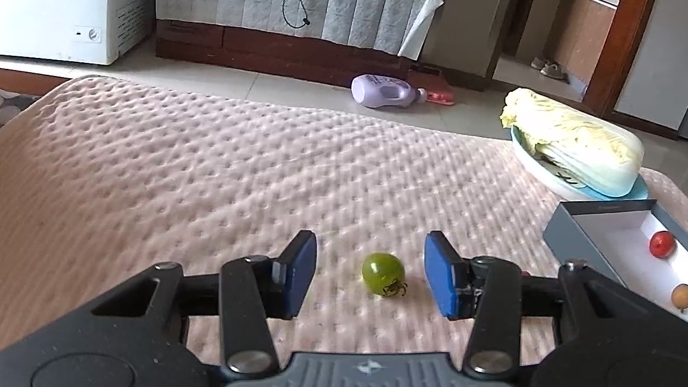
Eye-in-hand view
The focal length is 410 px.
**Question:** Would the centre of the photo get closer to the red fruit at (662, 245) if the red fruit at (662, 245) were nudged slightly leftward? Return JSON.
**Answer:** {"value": "yes"}

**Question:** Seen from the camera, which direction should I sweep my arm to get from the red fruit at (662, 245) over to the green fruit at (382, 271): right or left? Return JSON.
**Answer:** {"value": "left"}

